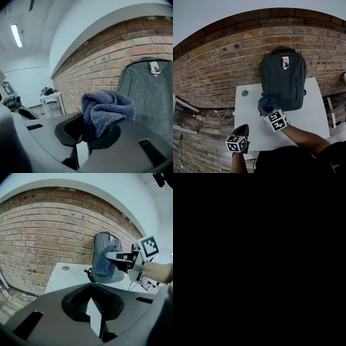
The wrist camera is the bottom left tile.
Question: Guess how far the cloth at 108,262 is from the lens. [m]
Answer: roughly 0.197 m

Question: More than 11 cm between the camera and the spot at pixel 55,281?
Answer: yes

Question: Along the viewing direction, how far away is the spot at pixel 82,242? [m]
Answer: roughly 0.446 m

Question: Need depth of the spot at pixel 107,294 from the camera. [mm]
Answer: roughly 60 mm

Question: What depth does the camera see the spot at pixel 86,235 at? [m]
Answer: roughly 0.429 m

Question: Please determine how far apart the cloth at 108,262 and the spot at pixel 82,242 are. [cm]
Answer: roughly 32.4 cm

